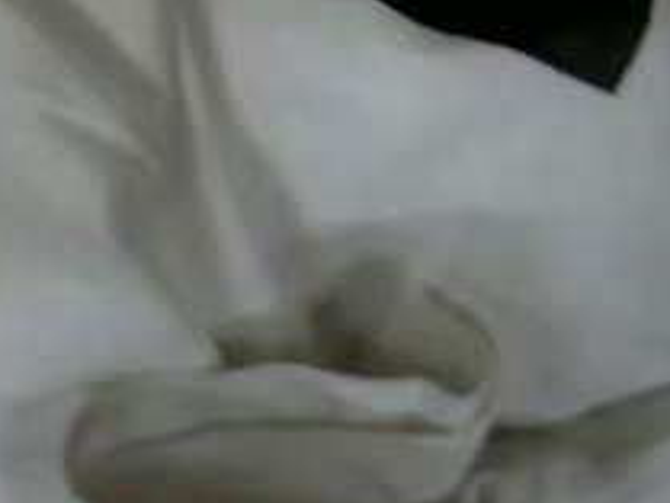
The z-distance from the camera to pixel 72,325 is 108 millimetres.
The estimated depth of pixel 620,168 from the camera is 140 millimetres.
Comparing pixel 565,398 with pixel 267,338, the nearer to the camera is pixel 267,338.
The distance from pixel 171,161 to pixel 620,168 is 60 millimetres.
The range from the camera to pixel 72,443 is 122 millimetres.
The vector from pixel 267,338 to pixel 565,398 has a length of 51 millimetres.
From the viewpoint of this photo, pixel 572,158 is 138 millimetres away.
